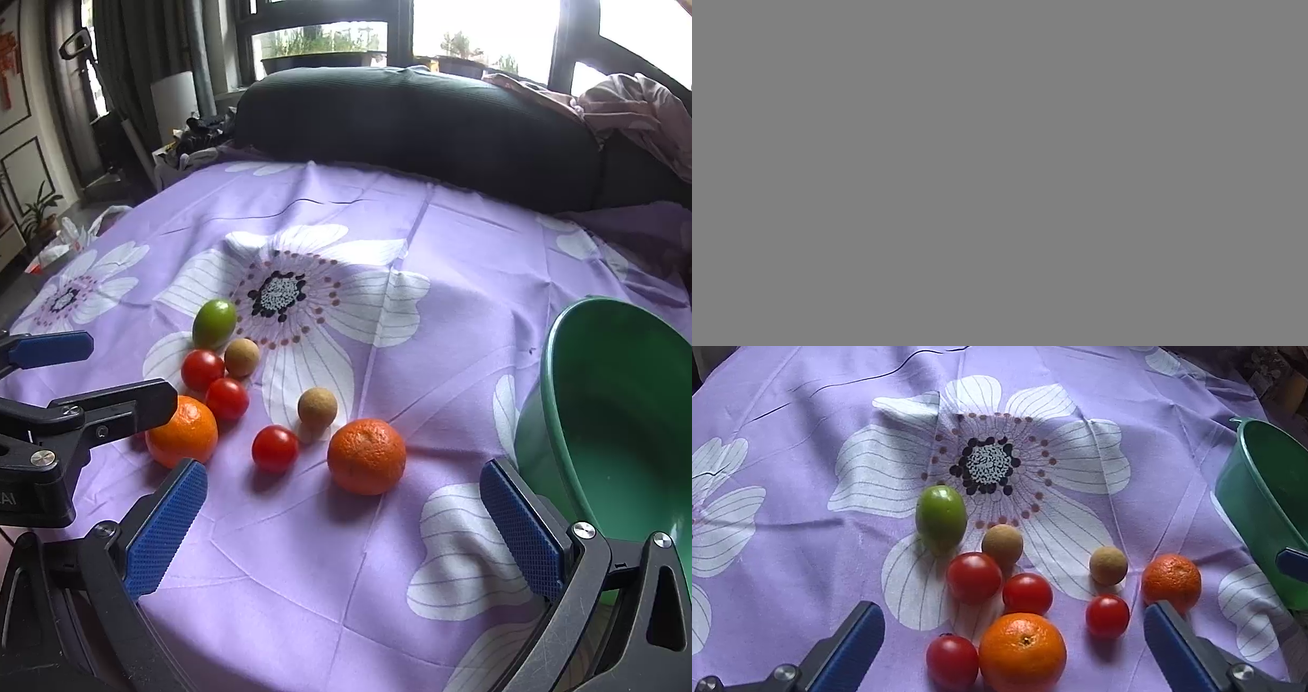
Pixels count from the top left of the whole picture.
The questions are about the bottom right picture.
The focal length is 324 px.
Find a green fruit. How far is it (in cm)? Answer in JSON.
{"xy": [940, 517], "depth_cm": 19.1}
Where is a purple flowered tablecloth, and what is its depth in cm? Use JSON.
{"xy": [754, 391], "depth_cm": 25.9}
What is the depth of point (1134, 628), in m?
0.192
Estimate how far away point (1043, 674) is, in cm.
13.8
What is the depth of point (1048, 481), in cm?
24.4
